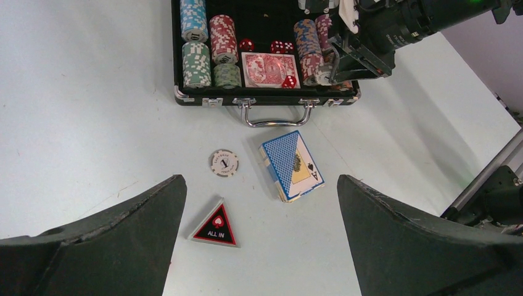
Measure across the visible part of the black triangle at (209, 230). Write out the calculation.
Real size ≈ 4.8 cm
Endpoints: (193, 236), (229, 224)
Size in pixels = √((229 - 193)² + (236 - 224)²) = 38 px
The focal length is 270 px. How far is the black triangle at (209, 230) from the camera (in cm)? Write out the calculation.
Distance from the camera = focal length × real size / size in pixels = 270 × 4.8 / 38 = 34.1 cm
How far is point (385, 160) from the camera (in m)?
0.457
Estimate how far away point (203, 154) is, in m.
0.378
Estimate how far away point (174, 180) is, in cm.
13.2
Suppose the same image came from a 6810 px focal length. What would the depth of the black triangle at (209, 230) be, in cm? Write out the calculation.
Distance from the camera = focal length × real size / size in pixels = 6810 × 4.8 / 38 = 860.2 cm
